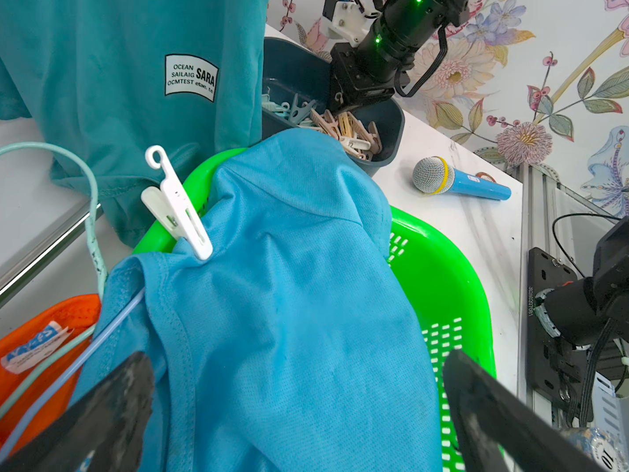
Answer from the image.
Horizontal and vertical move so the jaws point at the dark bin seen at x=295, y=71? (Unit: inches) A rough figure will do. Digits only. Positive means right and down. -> 0, -2
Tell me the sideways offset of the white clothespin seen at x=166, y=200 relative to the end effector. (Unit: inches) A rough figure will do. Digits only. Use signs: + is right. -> -3
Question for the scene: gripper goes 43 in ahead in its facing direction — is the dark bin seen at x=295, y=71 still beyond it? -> No
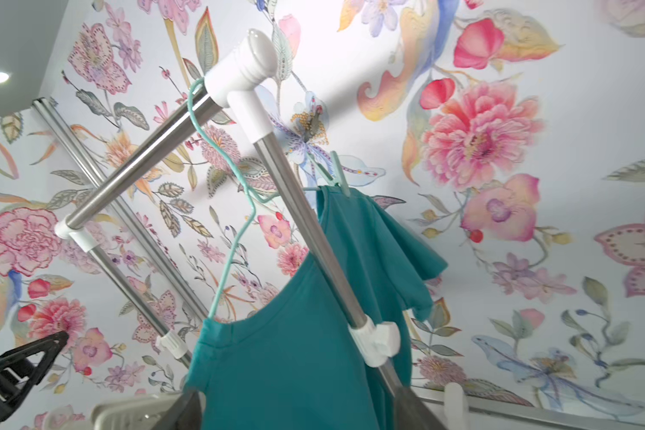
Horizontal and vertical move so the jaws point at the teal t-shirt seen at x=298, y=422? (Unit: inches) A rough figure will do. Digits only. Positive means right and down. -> 0, 5
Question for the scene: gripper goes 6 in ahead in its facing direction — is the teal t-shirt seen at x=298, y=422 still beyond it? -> No
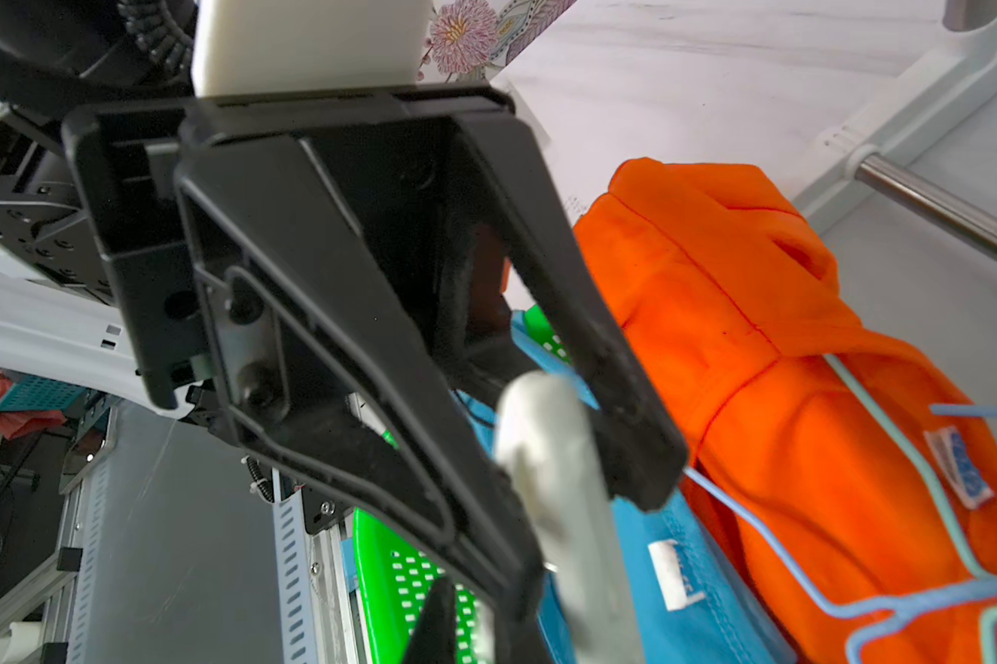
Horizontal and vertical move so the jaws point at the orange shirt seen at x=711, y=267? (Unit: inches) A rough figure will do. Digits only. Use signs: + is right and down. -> 4, 0
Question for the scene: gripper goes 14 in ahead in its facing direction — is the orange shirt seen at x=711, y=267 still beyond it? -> No
